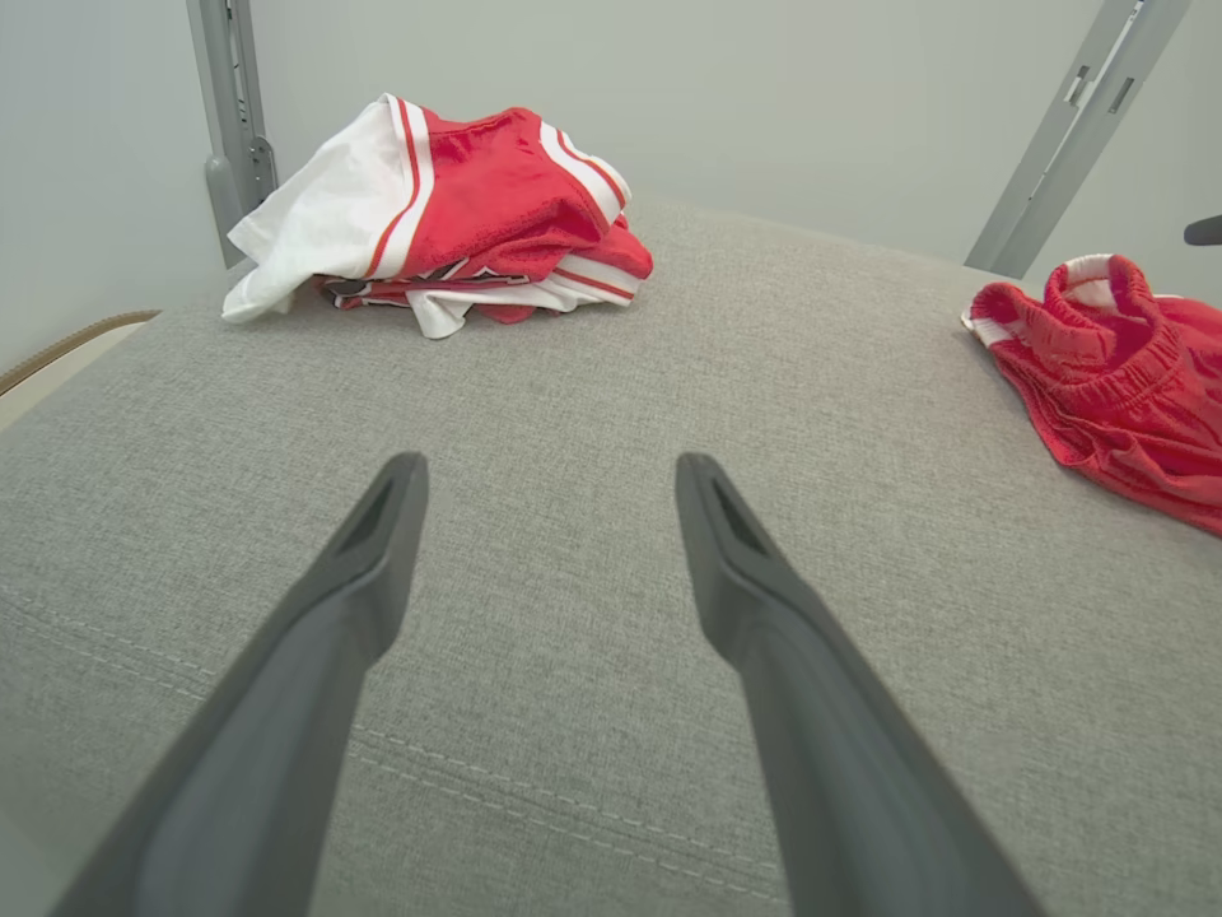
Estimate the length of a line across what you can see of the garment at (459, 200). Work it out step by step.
Physical size ≈ 19.3 cm
Endpoints: (256, 210), (627, 192)
Size in pixels = √((627 − 256)² + (210 − 192)²) = 371 px
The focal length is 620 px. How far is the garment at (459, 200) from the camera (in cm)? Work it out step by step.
Depth = focal length × physical size ÷ size in pixels = 620 × 19.3 ÷ 371 = 32.3 cm
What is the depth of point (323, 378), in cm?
27.6
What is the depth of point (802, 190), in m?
0.76
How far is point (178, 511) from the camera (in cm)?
22.6
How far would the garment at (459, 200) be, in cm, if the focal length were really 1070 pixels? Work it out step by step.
Depth = focal length × physical size ÷ size in pixels = 1070 × 19.3 ÷ 371 = 55.7 cm
